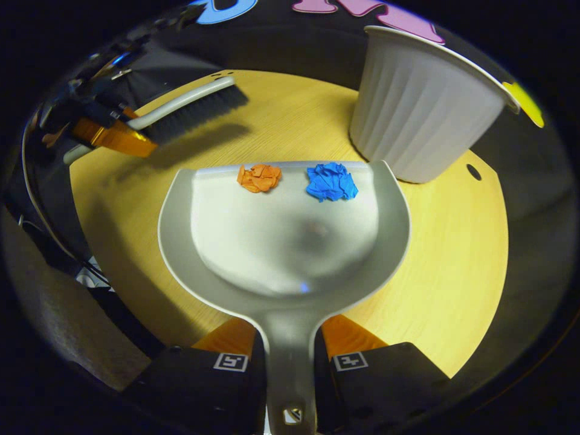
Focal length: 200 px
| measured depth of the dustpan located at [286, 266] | 16 cm |
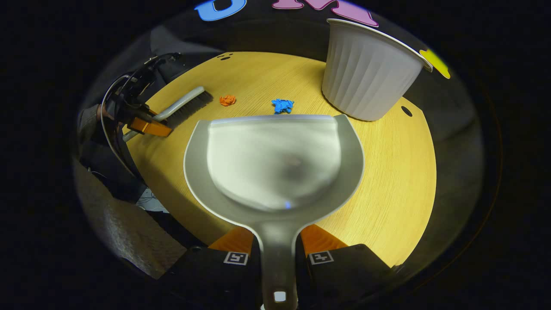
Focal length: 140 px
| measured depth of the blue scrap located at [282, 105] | 27 cm |
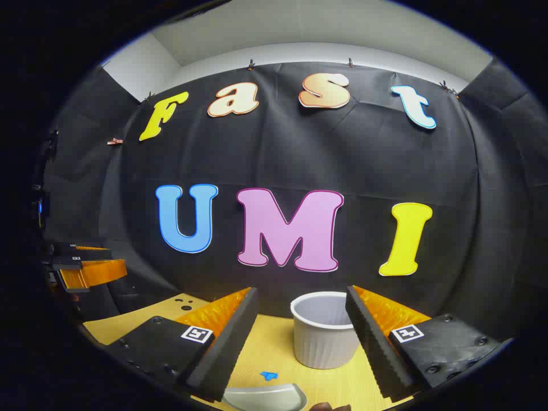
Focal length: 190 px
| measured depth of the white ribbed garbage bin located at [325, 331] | 28 cm |
